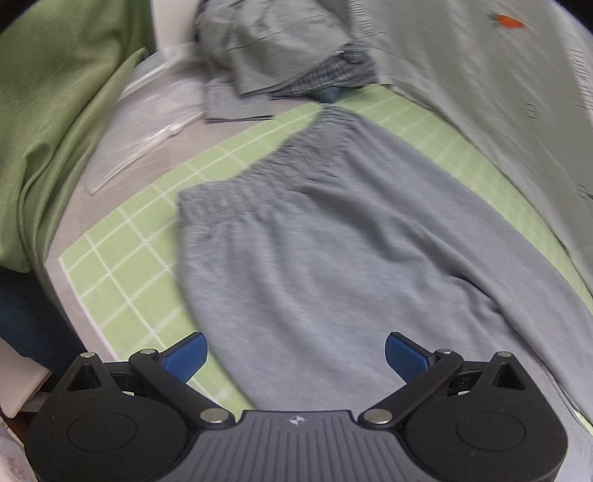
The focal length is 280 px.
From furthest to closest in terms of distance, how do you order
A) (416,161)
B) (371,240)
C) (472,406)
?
1. (416,161)
2. (371,240)
3. (472,406)

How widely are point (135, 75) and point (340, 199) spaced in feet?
1.252

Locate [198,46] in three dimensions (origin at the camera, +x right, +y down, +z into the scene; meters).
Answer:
(-0.169, -0.382, 0.335)

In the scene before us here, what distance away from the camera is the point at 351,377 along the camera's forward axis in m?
0.213

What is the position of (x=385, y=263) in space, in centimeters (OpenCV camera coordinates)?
(8.6, -0.7, 26.5)

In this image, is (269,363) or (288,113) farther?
(288,113)

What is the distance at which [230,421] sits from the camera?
59mm

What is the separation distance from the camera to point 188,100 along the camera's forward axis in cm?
33.5

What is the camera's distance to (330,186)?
28.6 cm

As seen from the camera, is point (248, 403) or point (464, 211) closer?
point (248, 403)

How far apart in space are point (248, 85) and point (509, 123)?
1.611 feet

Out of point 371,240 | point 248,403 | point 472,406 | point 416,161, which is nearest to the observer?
point 472,406

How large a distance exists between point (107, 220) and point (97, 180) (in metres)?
0.067

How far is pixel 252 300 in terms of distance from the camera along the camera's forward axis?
228mm

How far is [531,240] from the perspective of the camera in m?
0.362

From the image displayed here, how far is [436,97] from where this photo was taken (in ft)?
1.466

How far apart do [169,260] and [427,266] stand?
0.834 ft

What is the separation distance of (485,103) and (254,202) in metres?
0.508

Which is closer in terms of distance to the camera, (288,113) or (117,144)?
(117,144)

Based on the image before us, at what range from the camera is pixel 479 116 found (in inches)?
16.13

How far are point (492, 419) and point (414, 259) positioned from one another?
238 mm

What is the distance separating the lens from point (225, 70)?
341mm

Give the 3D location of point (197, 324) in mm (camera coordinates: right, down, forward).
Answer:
(-81, 43, 212)
